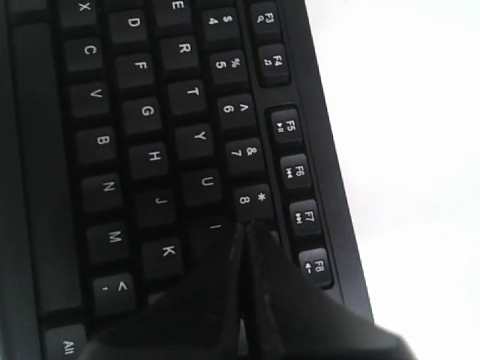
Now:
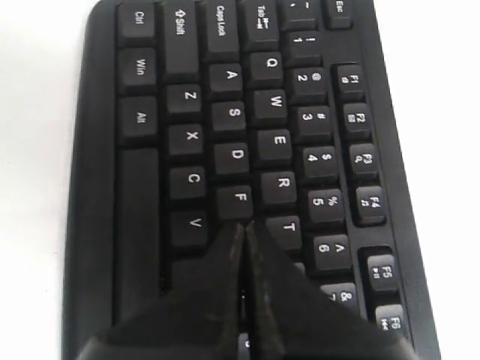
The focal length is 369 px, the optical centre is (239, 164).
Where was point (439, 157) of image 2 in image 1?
[351, 21]
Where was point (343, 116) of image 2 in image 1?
out of view
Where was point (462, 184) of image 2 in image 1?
[375, 45]
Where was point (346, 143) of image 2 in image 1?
[248, 5]
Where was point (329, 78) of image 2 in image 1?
out of view
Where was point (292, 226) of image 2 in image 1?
[194, 90]
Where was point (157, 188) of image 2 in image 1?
[52, 62]
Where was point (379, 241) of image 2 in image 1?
[284, 99]
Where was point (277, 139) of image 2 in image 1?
[175, 4]
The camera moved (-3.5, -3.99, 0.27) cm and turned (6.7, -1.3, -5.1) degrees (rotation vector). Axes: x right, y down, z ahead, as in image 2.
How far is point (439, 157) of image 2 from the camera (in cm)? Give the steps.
In image 1: (351, 21)
Lens distortion: small
With the camera's turn undone = (351, 21) rotated by (-6.7, 1.3, 5.1) degrees = (366, 78)
Shift in y = 78 - 157 = -79 px
Pixels from centre = 78 - 164 = -86 px
Depth = (focal length · move down - pixels from centre · move ahead) / shift = (369 · (-3.99) - (-86) · 0.27) / (-79) = (-1472.31 - (-23.22)) / (-79) = -1449.09 / (-79) = 18.3 cm
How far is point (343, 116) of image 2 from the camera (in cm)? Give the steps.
In image 1: out of view, so can't triangulate
Depth ≈ 16.7 cm
